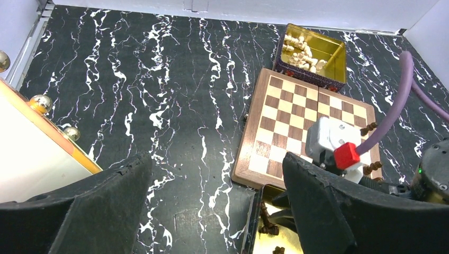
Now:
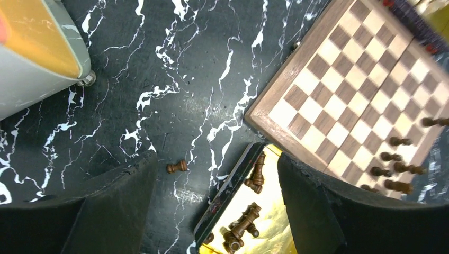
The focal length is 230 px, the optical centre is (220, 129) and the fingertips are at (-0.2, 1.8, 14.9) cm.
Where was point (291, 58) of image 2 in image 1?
[246, 125]
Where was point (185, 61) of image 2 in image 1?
[172, 154]
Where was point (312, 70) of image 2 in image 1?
[264, 127]
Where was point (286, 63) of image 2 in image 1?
[244, 130]
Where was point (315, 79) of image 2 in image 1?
[270, 132]
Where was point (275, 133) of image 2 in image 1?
[259, 179]
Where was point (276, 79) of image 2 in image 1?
[242, 143]
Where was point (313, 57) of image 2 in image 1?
[261, 119]
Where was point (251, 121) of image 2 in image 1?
[238, 178]
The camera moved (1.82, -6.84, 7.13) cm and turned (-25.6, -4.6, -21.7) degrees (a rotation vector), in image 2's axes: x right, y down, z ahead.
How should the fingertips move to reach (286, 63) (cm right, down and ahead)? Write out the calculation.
Same point in image 1: (244, 130)
Lens distortion: small
With the camera's turn undone = (244, 130) rotated by (25.6, 4.6, 21.7) degrees = (285, 36)
Shift in y = 36 - 63 = -27 px
Pixels from centre = 36 - 129 = -93 px
Depth = (focal length * move down - pixels from centre * move ahead) / shift = (230 * (-6.84) - (-93) * 7.13) / (-27) = (-1573.2 - (-663.09)) / (-27) = -910.11 / (-27) = 33.7 cm
Right of the camera = (x - centre x) * depth / focal length = (286 - 220) * 33.7 / 230 = 9.7 cm
Down from the camera = (y - centre y) * depth / focal length = (63 - 129) * 33.7 / 230 = -9.7 cm
Offset = (right, down, depth) - fingertips = (9.7, -9.7, 33.7) - (-0.2, 1.8, 14.9) = (9.9, -11.5, 18.8) cm
Between the fingers? no
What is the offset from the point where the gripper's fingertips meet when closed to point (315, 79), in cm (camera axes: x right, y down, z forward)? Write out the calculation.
Same point in image 1: (270, 132)
Lens distortion: small
With the camera's turn undone = (270, 132) rotated by (25.6, 4.6, 21.7) degrees = (310, 49)
Shift in y = 49 - 79 = -30 px
Pixels from centre = 49 - 129 = -80 px
Depth = (focal length * move down - pixels from centre * move ahead) / shift = (230 * (-6.84) - (-80) * 7.13) / (-30) = (-1573.2 - (-570.4)) / (-30) = -1002.8 / (-30) = 33.4 cm
Right of the camera: about 13.9 cm
Down from the camera: about -7.3 cm
Offset = (right, down, depth) - fingertips = (13.9, -7.3, 33.4) - (-0.2, 1.8, 14.9) = (14.1, -9.1, 18.5) cm
Between the fingers? no
